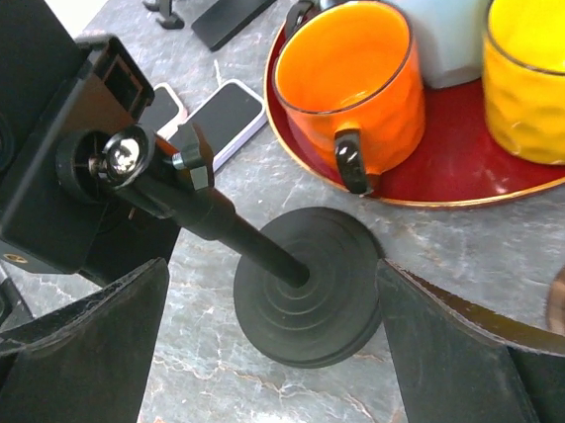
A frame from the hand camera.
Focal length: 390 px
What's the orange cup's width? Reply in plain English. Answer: Maybe 0.092 m.
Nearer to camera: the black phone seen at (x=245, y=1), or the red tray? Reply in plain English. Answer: The red tray, I think.
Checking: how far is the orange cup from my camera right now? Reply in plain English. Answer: Its depth is about 0.292 m.
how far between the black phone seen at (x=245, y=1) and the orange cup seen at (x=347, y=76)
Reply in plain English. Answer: Roughly 0.230 m in a straight line.
